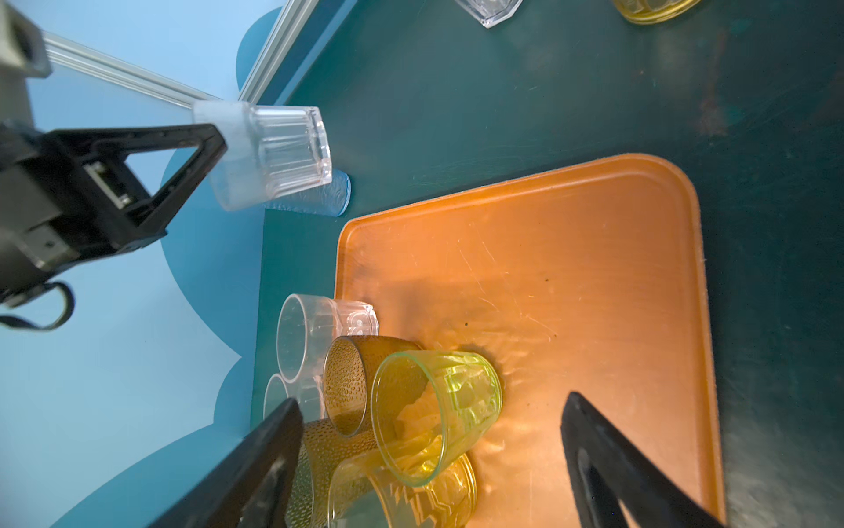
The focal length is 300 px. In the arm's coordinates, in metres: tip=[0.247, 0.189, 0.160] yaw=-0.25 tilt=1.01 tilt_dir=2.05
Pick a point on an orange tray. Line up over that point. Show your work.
Orange tray: at (546, 272)
Going straight down, the gripper lands at: (582, 359)
Offset right in the picture ≈ -0.018 m
Offset up in the picture ≈ 0.055 m
Picture right, in the arm's axes = (cos(yaw), sin(yaw)) = (cos(-0.25), sin(-0.25)) = (0.969, -0.247)
Picture up, in the arm's axes = (-sin(yaw), cos(yaw)) = (0.247, 0.969)
Move = offset right · picture right + offset up · picture up = -0.018 · (0.969, -0.247) + 0.055 · (0.247, 0.969) = (-0.004, 0.058) m
Target = tip + move = (0.247, 0.189) + (-0.004, 0.058) = (0.243, 0.247) m
Length of the move = √((-0.004)² + 0.058²) = 0.058 m
Lined up already (within 0.02 m)? 0.058 ≥ 0.02, so no
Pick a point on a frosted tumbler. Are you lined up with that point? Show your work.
Frosted tumbler: at (277, 158)
Going straight down, the gripper lands at: (582, 359)
Offset right in the picture ≈ -0.169 m
Offset up in the picture ≈ 0.145 m
Picture right, in the arm's axes = (cos(yaw), sin(yaw)) = (cos(-0.25), sin(-0.25)) = (0.969, -0.247)
Picture up, in the arm's axes = (-sin(yaw), cos(yaw)) = (0.247, 0.969)
Move = offset right · picture right + offset up · picture up = -0.169 · (0.969, -0.247) + 0.145 · (0.247, 0.969) = (-0.128, 0.182) m
Target = tip + move = (0.247, 0.189) + (-0.128, 0.182) = (0.119, 0.371) m
Length of the move = √((-0.128)² + 0.182²) = 0.223 m
Lined up (within 0.02 m)? 0.223 ≥ 0.02, so no
